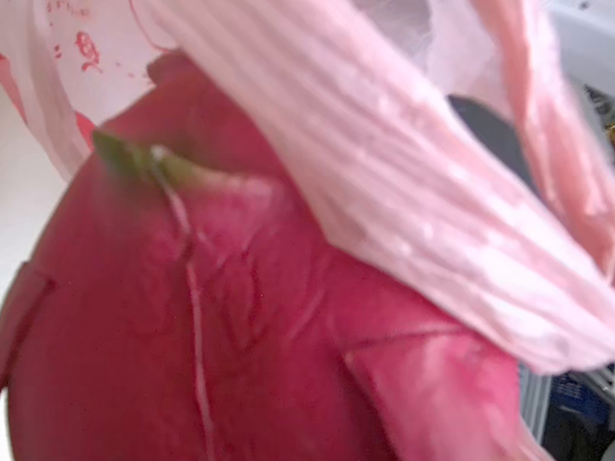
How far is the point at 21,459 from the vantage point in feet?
0.219

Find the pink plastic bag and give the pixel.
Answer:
(336,44)

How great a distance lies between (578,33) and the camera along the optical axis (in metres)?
0.293

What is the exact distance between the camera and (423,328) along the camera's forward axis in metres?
0.064

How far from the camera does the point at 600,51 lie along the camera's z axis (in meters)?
0.298

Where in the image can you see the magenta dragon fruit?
[223, 385]
